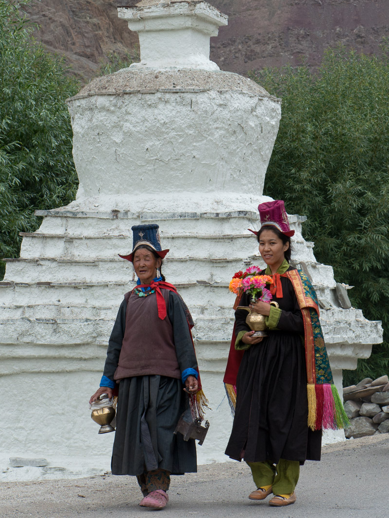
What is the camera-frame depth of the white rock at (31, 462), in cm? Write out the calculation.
Opposite edges: (9, 461), (48, 462)
Actual span across the line of sight ≈ 31.1 cm
Apparent span = √((48 - 9)² + (462 - 461)²) = 39 px
Focal length ≈ 1720 px
Depth = focal length × actual span / apparent span = 1720 × 31.1 / 39 = 1371.6 cm
